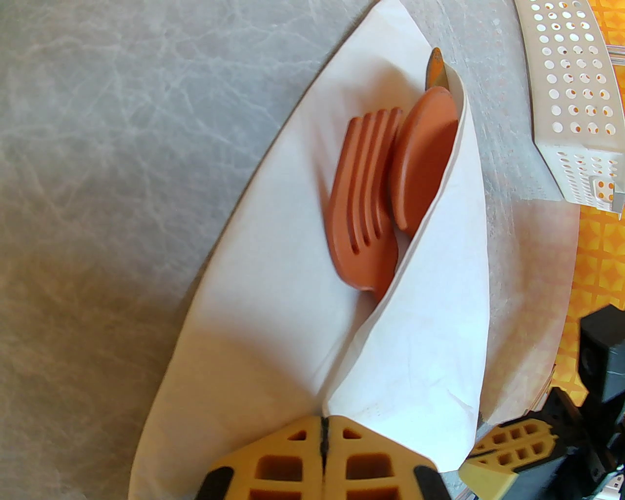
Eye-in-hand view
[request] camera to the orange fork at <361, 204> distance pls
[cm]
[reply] It's about 8.2 centimetres away.
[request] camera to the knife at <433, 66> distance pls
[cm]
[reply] It's about 9.9 centimetres away.
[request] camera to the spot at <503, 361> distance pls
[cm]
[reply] It's about 20.8 centimetres away.
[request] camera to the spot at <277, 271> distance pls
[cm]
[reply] It's about 7.5 centimetres away.
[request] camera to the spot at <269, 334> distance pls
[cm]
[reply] It's about 7.6 centimetres away.
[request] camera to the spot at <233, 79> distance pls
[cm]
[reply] It's about 6.1 centimetres away.
